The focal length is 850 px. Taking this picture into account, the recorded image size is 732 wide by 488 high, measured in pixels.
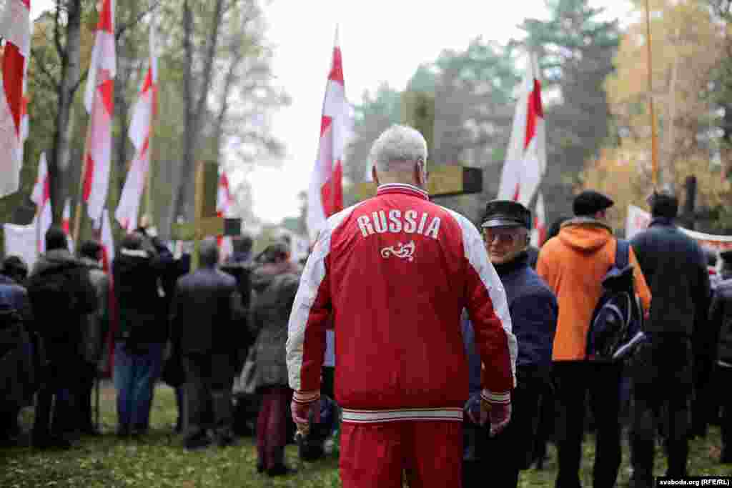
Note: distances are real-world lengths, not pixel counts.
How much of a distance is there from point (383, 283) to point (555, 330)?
1.46 meters

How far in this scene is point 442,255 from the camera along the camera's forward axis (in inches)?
140

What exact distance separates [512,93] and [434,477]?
52226 mm

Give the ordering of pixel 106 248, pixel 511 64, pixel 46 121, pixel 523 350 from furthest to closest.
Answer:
pixel 511 64
pixel 46 121
pixel 106 248
pixel 523 350

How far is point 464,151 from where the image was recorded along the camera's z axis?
158ft

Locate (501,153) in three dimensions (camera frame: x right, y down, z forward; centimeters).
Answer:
(704, -472, 4425)

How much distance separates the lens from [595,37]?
1613 inches

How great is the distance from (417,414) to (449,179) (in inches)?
115

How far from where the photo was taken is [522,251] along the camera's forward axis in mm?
4707

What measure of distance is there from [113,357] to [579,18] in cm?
3669

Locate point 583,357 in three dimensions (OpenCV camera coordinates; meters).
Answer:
(1.50, 0.78, 5.85)

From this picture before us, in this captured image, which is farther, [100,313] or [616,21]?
[616,21]

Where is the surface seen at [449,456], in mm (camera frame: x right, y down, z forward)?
(342, 875, 3496)

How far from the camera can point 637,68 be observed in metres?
30.1

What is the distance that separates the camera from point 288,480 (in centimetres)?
751

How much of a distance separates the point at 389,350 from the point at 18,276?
691 centimetres

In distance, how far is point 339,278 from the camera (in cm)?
361

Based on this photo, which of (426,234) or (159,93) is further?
(159,93)

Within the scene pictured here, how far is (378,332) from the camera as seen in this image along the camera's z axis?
137 inches

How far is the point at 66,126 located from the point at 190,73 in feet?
31.4

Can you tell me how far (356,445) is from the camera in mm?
3506

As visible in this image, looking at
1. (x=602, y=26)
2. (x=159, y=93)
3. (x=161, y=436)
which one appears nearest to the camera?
(x=161, y=436)
